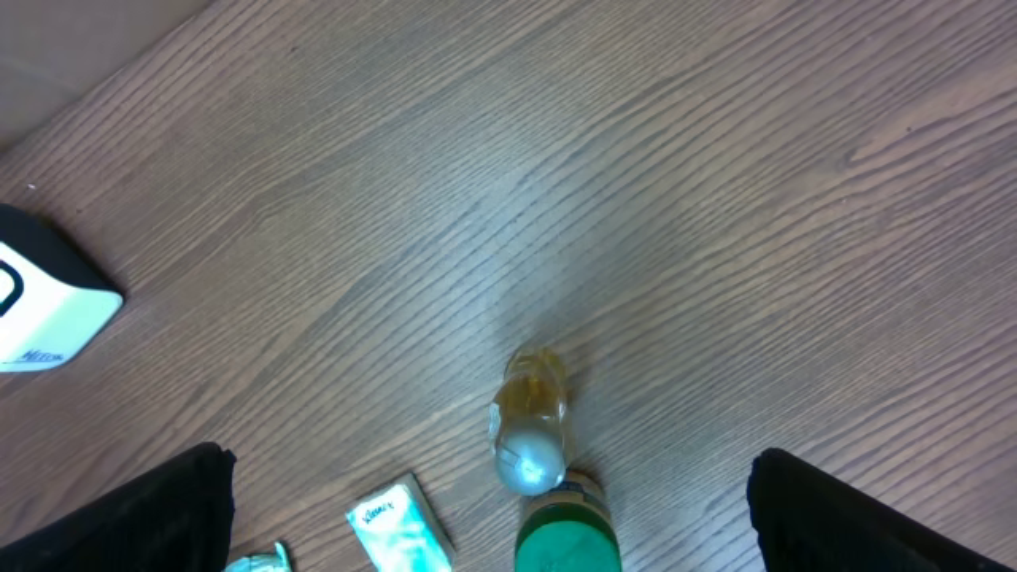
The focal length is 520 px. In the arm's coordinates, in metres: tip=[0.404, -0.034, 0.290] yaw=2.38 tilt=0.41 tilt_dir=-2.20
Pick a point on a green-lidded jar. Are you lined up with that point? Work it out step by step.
Green-lidded jar: at (566, 542)
Where the gripper would land: (529, 322)
Gap right in the picture ≈ 0.025 m
Gap up in the picture ≈ -0.124 m
Picture right, in the arm's axes = (cos(yaw), sin(yaw)) = (cos(2.38), sin(2.38)) = (-0.724, 0.690)
Picture up, in the arm's axes = (-sin(yaw), cos(yaw)) = (-0.690, -0.724)
Move = gap right * picture right + gap up * picture up = 0.025 * (-0.724, 0.690) + (-0.124) * (-0.690, -0.724) = (0.067, 0.107) m
Goal = tip + move = (0.404, -0.034) + (0.067, 0.107) = (0.471, 0.073) m
Distance to move = sqrt(0.067^2 + 0.107^2) = 0.126 m
Lined up (within 0.02 m)? 0.126 >= 0.02, so no
